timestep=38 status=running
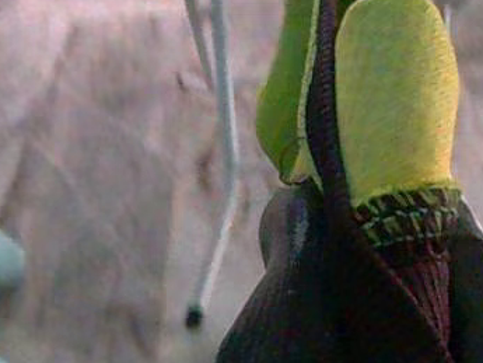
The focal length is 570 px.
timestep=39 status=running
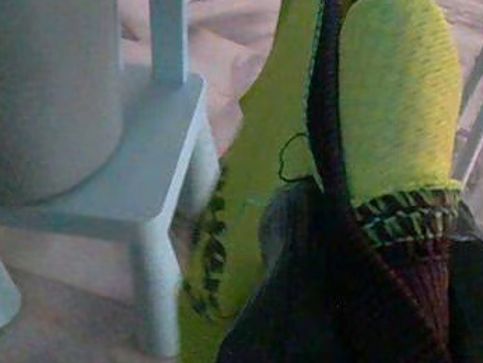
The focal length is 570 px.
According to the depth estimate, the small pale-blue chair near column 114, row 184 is 71.1 cm from the camera.
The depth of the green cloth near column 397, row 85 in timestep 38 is 6.8 cm.
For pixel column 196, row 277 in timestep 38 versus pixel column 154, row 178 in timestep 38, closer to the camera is pixel column 196, row 277 in timestep 38.
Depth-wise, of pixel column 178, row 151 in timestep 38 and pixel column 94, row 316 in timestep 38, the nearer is pixel column 94, row 316 in timestep 38.
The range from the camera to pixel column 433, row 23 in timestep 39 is 7.6 cm.
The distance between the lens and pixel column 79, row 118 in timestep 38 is 125.7 cm.
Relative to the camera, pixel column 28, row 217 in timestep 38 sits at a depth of 108.5 cm.
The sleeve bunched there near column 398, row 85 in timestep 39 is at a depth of 7.1 cm.
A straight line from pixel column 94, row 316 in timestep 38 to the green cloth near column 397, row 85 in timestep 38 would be 93.1 cm long.
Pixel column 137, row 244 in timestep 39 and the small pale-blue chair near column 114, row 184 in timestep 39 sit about 7.8 cm from each other.
